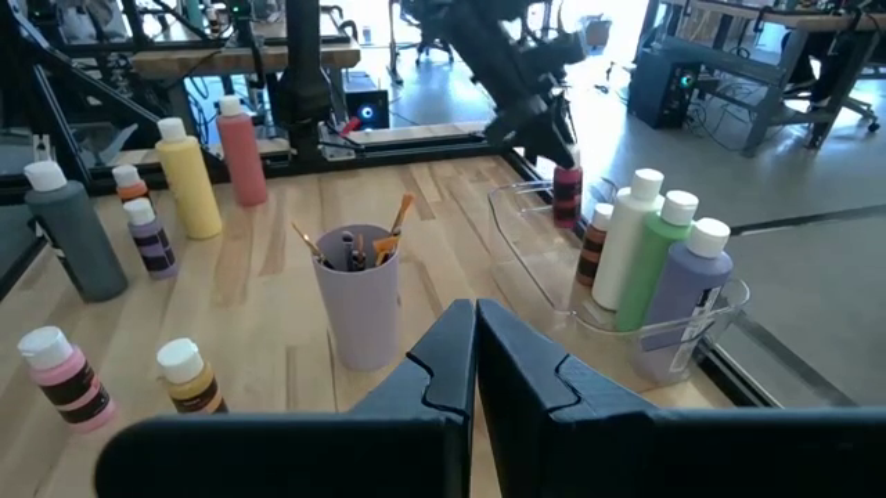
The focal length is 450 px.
**Identify the smaller object in real life: the white cap at column 44, row 346 or the yellow bottle at column 176, row 147.**
white cap

**which way would the white cap at column 44, row 346 have to go, left or right, to be in the middle of the frame horizontally?**
right

**If a person carried the white cap at column 44, row 346 to the purple bottle at column 146, row 228, would they be moving it farther from the camera or closer to the camera?**
farther

**For moving the white cap at column 44, row 346 to the yellow bottle at column 176, row 147, state the direction in the image: up or down.**
up

**depth check: moving the white cap at column 44, row 346 to the yellow bottle at column 176, row 147, does it go closer to the camera or farther from it?**
farther

**To sit in the horizontal centre of the image, should the yellow bottle at column 176, row 147 move right or left?**
right

**Considering only the vertical axis of the image, is the yellow bottle at column 176, row 147 down or up from the purple bottle at column 146, row 228?**
up

